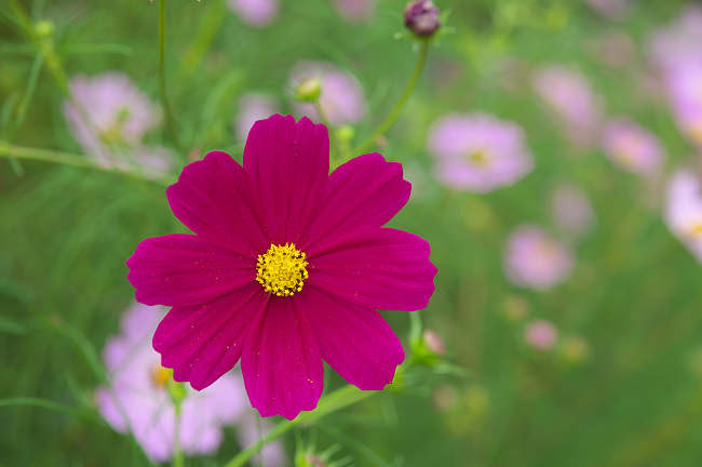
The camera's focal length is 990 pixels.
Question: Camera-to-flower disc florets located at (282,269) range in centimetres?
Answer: About 24.2 centimeters

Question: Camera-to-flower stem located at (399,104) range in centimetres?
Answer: About 25.9 centimeters

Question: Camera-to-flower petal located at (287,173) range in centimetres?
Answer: About 23.7 centimeters

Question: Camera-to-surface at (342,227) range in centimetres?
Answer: About 23.9 centimeters

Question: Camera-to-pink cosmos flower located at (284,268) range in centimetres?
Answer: About 24.2 centimeters

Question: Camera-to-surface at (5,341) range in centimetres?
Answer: About 38.5 centimeters

